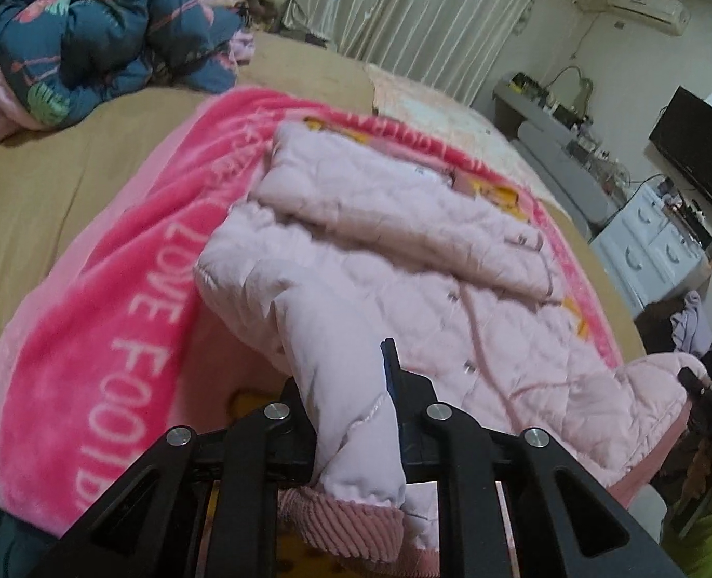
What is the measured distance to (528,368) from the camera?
1.145 feet

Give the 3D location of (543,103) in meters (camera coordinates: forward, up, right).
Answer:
(2.179, 1.664, 1.714)

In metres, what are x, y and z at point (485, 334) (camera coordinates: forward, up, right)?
(0.359, -0.056, 0.155)

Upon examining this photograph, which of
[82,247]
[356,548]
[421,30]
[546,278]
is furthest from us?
[421,30]

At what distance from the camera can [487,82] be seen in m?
2.357

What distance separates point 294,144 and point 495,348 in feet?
1.208

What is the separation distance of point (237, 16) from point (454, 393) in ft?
3.529

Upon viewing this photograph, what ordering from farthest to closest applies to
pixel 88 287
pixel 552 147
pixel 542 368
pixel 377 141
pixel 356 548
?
1. pixel 552 147
2. pixel 377 141
3. pixel 542 368
4. pixel 88 287
5. pixel 356 548

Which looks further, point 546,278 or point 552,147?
point 552,147

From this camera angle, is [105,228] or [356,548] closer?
[356,548]

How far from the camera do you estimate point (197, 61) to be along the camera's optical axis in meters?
0.559

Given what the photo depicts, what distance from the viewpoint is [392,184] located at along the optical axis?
404mm

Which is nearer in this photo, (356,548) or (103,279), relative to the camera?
(356,548)

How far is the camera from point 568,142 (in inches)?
73.62

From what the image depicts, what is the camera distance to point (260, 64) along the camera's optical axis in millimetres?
850

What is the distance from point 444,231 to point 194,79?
2.231 ft

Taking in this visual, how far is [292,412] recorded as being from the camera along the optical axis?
0.256ft

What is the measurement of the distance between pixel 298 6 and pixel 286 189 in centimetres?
262.7

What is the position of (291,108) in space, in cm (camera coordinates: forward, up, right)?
(59.5, 38.4, -13.9)

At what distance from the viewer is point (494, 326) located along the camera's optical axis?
37.5cm

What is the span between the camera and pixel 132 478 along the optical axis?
49 mm

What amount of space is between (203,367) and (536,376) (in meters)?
0.367

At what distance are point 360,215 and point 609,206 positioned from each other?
1.741 m
